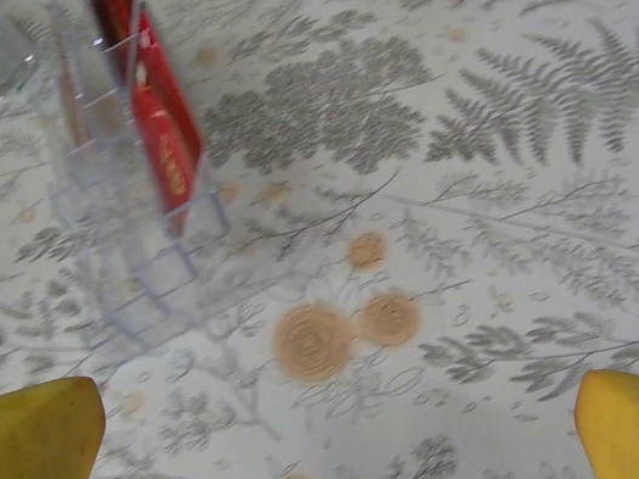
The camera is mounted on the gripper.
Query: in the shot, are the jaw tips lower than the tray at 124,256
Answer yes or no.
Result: yes
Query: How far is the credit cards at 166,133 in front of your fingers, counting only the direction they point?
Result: 12.2 centimeters
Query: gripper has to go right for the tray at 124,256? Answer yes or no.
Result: no
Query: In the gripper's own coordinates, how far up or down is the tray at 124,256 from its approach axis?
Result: down: 6.7 centimeters
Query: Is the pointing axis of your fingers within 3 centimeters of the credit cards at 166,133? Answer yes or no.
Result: no
